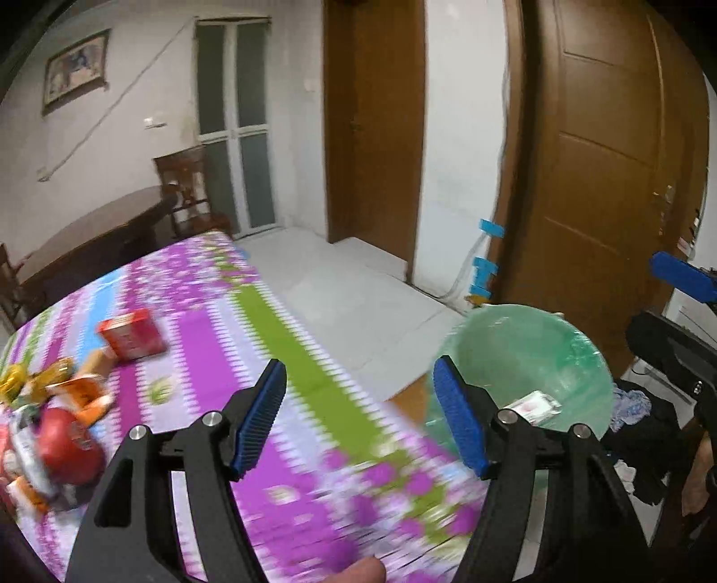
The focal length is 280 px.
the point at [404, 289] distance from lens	1.76 m.
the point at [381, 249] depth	2.20 m.
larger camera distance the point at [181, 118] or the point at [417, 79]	The point at [181, 118].
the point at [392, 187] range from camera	1.84 m.
